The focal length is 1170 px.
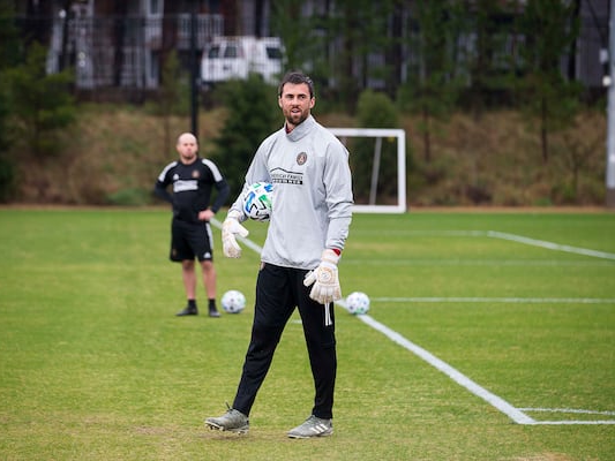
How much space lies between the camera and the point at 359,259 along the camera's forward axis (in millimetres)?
21587

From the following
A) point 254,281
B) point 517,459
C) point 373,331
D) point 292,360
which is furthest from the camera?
point 254,281

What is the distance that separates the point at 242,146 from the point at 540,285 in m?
23.4

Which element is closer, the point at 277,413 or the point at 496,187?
the point at 277,413

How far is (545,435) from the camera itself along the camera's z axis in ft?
25.5

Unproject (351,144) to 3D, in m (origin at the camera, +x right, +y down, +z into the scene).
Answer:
(1.48, -2.90, 39.64)

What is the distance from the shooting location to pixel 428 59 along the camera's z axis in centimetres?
4441

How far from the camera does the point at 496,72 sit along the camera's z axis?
46.6 meters

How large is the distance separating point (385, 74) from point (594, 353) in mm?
34844

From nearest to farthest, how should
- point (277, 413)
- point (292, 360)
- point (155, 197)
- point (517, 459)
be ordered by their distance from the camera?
point (517, 459), point (277, 413), point (292, 360), point (155, 197)

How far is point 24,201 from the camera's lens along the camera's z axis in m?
41.6

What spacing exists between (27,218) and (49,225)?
121 inches

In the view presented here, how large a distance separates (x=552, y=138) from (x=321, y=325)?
39582 millimetres

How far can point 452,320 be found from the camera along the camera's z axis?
1366 cm

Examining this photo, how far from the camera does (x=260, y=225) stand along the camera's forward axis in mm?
31928

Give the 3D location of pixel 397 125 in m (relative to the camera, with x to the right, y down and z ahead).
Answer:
(3.21, -3.77, 41.90)

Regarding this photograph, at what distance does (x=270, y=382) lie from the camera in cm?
969

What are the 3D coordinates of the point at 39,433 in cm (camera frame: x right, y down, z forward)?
(-174, 132, 760)

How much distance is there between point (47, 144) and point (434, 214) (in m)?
14.1

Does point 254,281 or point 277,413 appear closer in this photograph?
point 277,413

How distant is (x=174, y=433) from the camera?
7649mm

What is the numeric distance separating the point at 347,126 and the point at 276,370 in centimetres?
3496

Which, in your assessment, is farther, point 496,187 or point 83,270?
point 496,187
